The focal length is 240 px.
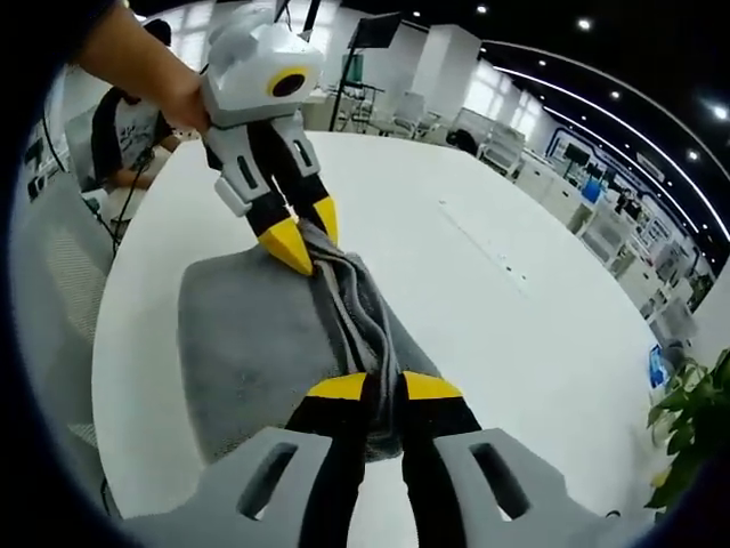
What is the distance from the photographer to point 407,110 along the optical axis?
9.656 ft

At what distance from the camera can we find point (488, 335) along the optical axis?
25.5cm

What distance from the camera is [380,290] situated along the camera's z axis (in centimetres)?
26.6

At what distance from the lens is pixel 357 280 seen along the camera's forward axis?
170 mm

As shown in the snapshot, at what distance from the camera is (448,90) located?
3.398 meters

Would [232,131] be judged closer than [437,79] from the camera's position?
Yes

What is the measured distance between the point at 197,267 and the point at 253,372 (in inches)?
4.36

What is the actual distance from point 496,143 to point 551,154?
4.643m

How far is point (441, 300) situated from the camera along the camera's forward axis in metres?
0.277

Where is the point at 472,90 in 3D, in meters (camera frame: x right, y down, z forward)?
(2.105, -3.919, 3.985)

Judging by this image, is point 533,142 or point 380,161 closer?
point 380,161

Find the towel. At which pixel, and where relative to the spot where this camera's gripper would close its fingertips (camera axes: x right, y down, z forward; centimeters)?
(245, 353), offset (-10.2, 0.4, 1.6)

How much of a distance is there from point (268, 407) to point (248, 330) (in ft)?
0.191

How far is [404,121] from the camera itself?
2882 mm

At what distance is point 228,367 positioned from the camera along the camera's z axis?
0.441 ft

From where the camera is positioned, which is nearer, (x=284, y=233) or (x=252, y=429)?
(x=252, y=429)

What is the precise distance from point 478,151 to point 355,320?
104.08 inches

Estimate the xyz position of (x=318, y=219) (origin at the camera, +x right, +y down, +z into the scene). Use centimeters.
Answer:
(-4.7, -3.9, 18.8)
